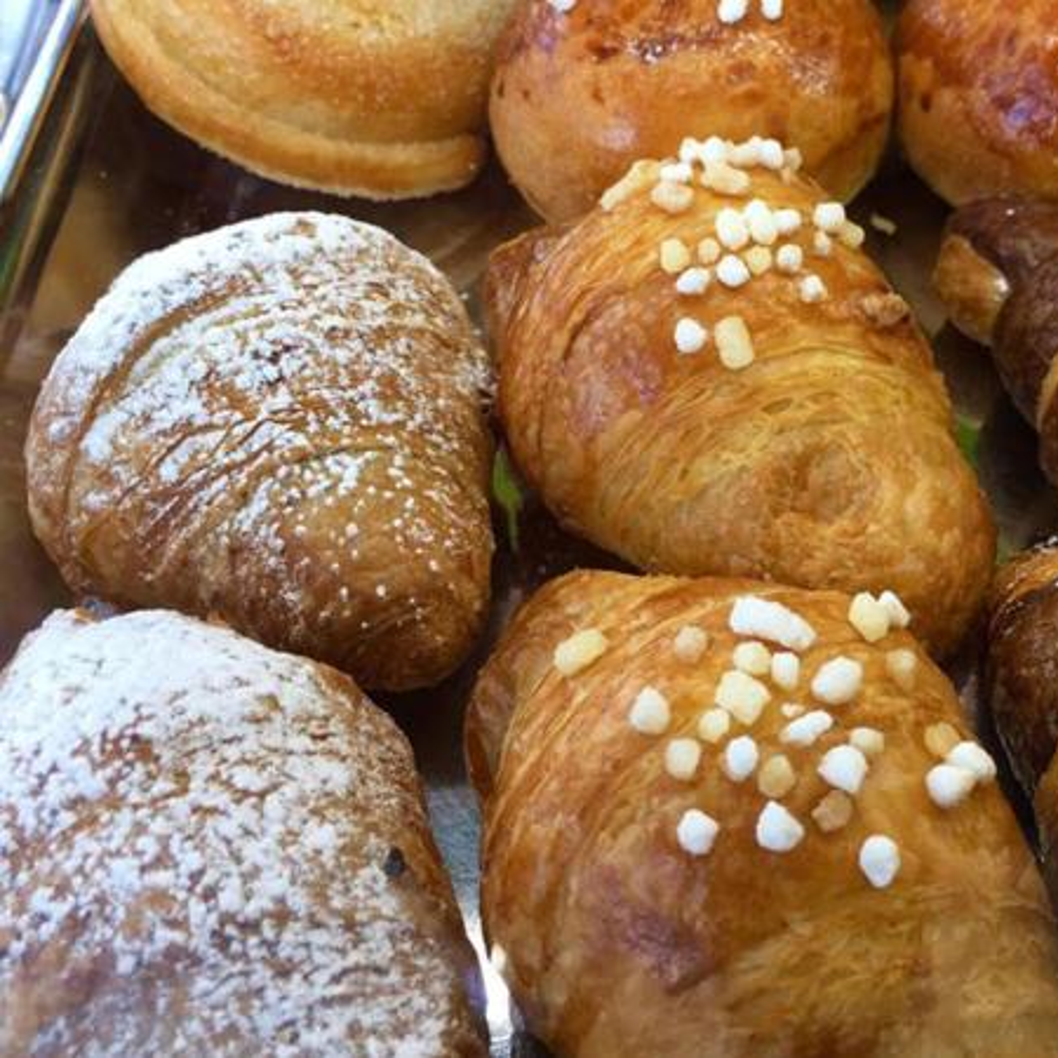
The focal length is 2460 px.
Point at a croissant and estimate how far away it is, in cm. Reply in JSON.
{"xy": [734, 391], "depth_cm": 44.3}
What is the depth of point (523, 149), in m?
0.527
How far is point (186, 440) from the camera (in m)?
0.446
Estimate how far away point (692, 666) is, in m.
0.398
